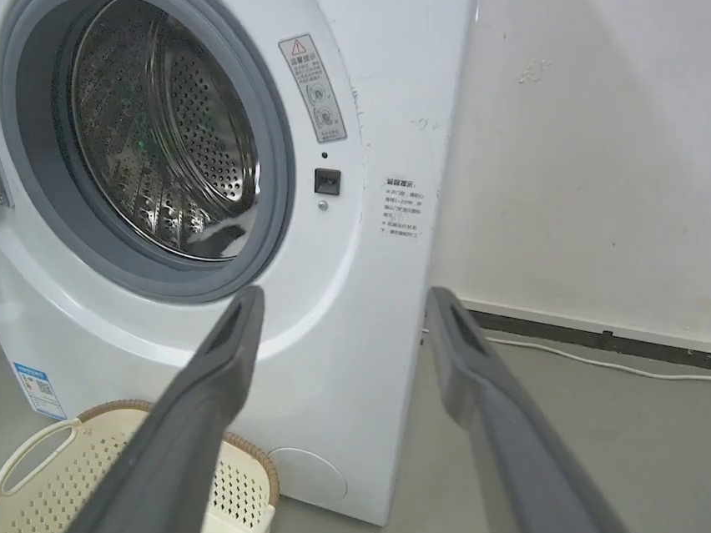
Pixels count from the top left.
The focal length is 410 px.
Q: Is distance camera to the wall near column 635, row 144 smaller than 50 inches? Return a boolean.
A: true
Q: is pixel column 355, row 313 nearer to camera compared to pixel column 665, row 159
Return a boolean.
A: true
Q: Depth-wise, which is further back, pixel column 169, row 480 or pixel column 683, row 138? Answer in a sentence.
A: Of pixel column 169, row 480 and pixel column 683, row 138, the camera is farther from pixel column 683, row 138.
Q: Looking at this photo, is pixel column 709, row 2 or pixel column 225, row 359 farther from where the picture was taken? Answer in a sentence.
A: Of pixel column 709, row 2 and pixel column 225, row 359, the more remote from the camera is pixel column 709, row 2.
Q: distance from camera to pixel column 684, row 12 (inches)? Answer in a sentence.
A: The distance between the lens and pixel column 684, row 12 is 25.7 inches.
